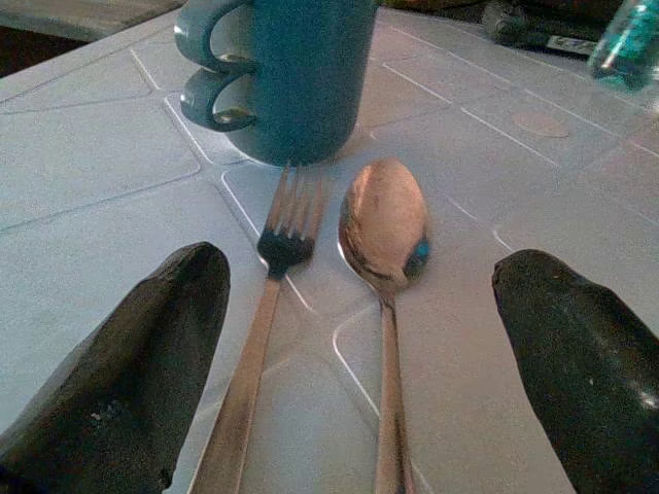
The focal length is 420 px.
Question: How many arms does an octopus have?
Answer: An octopus has eight arms.

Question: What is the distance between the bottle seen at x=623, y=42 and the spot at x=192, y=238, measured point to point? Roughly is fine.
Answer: roughly 43 cm

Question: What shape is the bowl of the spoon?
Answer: The bowl of the spoon is oval.

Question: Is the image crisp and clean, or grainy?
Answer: Grainy

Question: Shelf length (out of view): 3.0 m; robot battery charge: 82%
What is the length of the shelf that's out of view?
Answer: The shelf is 3.0 m long.

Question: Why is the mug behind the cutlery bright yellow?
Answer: The mug isn't yellow; it is a teal-blue colour.

